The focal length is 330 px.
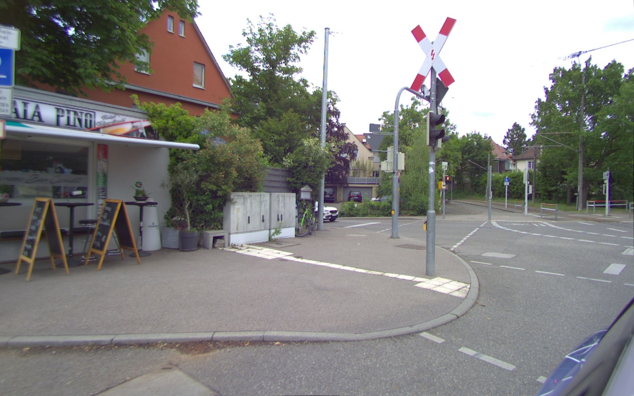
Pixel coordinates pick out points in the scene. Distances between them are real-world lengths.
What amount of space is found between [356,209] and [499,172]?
42228mm

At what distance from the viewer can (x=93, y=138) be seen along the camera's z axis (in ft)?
18.2

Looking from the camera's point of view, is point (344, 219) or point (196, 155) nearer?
point (196, 155)

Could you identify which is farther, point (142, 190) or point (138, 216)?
point (138, 216)

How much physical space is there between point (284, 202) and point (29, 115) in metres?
6.22

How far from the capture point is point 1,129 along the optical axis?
4642 millimetres

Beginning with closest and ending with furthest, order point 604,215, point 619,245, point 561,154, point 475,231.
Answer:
point 619,245 < point 475,231 < point 604,215 < point 561,154

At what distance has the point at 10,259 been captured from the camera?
6.17 metres

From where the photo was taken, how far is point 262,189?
9684mm

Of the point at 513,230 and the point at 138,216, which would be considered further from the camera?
the point at 513,230

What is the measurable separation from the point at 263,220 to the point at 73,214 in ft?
14.7

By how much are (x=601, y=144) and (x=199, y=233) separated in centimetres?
3541

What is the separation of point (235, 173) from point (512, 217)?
20.6 m

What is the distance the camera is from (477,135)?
6425 centimetres

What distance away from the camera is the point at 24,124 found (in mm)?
5895

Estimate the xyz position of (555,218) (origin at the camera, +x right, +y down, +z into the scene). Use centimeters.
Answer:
(1468, 144, 1982)

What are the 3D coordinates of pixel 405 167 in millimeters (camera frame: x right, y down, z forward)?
(3361, -943, 11838)

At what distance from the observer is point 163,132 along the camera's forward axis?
838cm

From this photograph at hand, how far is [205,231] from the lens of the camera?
8.24m

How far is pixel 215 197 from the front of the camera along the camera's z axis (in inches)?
334

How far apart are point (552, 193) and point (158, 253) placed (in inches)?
1910

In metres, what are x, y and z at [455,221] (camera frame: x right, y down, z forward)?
(8.43, 1.58, 19.38)

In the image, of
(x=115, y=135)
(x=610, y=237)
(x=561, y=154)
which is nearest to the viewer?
(x=115, y=135)
